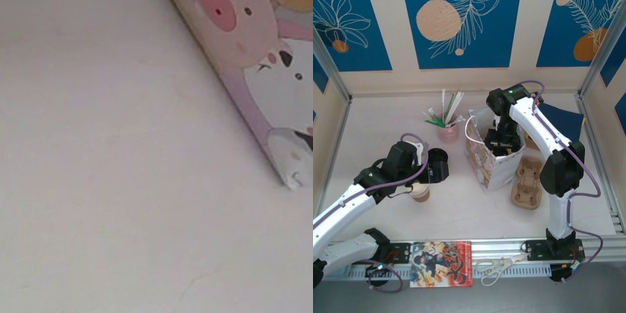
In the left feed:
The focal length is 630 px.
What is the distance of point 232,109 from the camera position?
32.5 centimetres

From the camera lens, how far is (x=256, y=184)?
1.076 ft

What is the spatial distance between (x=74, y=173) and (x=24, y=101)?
3.9 centimetres

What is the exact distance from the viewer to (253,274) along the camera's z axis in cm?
32.2

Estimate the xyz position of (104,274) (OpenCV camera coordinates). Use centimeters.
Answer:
(-2.3, 5.1, 28.4)

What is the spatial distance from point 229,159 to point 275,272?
0.063 m

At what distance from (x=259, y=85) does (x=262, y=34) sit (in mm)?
30

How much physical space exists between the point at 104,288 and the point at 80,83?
0.301ft

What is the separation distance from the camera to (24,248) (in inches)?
10.53

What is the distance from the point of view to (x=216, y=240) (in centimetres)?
31.4

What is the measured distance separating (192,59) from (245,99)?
0.034m

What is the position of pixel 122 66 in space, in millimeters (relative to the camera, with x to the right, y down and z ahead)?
(-16, -43, 297)

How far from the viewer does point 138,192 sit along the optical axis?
0.295 m

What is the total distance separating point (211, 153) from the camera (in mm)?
317

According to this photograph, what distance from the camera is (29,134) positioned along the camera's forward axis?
0.272 meters

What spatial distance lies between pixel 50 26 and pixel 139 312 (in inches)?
5.32

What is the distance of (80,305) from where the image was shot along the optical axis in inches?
10.91

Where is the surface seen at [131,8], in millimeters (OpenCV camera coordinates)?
(-12, -72, 302)
